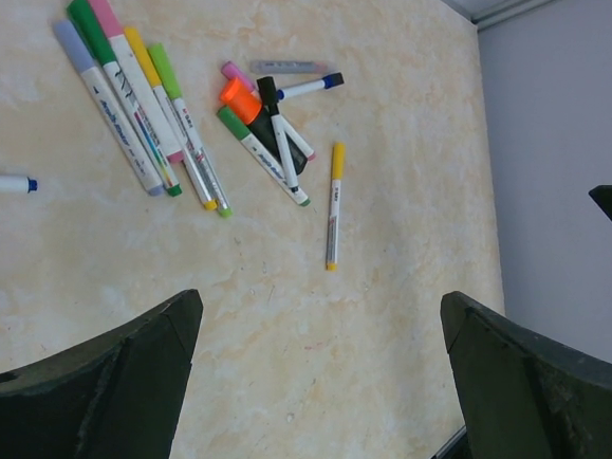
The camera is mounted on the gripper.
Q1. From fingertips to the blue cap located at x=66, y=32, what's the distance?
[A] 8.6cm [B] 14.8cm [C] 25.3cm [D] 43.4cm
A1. [C] 25.3cm

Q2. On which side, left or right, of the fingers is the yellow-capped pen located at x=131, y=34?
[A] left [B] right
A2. [A] left

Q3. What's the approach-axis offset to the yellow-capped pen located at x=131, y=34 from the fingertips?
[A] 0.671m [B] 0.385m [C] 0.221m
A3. [C] 0.221m

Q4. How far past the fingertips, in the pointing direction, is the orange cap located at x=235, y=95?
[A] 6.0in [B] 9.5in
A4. [B] 9.5in

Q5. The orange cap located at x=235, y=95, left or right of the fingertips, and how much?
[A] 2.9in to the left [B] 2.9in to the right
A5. [A] 2.9in to the left

